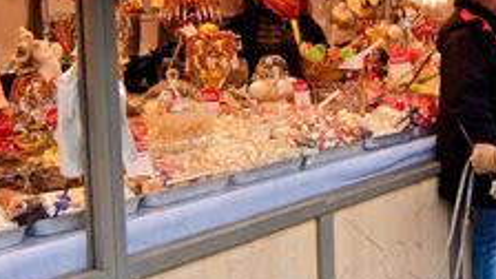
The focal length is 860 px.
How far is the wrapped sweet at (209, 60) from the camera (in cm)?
409.8
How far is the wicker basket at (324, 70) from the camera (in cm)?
471.9
